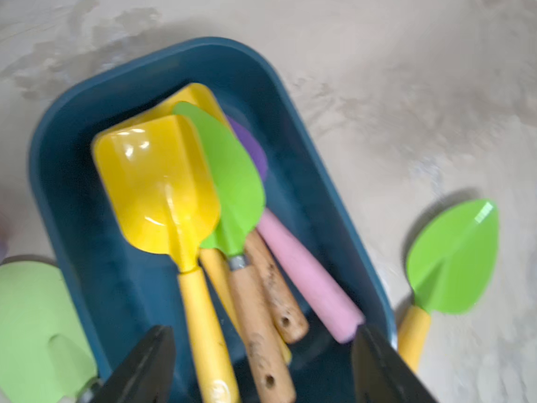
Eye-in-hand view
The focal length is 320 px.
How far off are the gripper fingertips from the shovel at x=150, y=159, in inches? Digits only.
5.7
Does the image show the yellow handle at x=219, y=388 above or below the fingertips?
below
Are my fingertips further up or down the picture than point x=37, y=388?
up
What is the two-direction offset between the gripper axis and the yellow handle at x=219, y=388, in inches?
left 1.2, down 5.0
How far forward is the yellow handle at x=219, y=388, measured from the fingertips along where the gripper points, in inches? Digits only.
2.3
